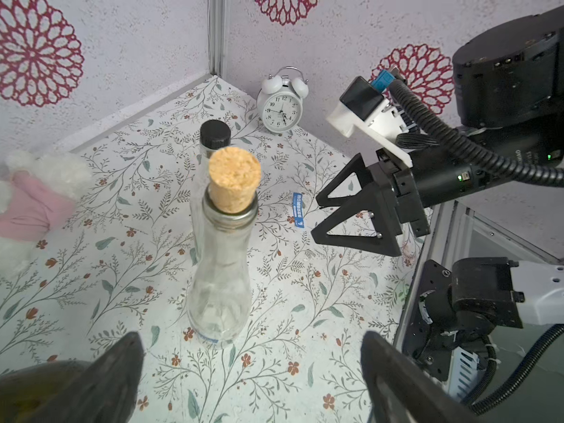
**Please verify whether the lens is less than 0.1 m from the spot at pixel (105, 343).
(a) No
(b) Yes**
(a) No

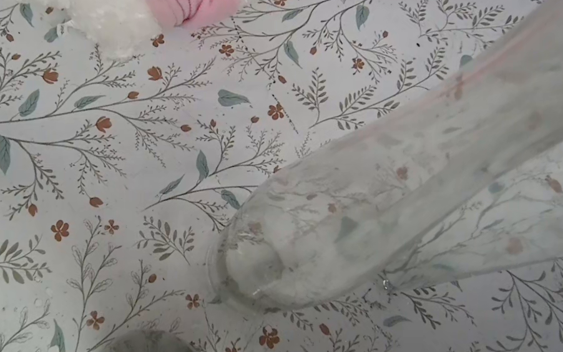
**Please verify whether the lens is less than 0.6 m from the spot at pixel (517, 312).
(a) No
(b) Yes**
(b) Yes

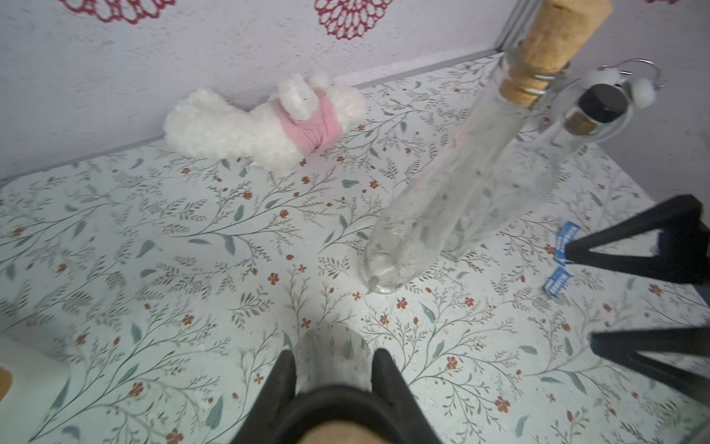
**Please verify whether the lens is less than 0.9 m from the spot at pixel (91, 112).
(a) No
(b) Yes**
(b) Yes

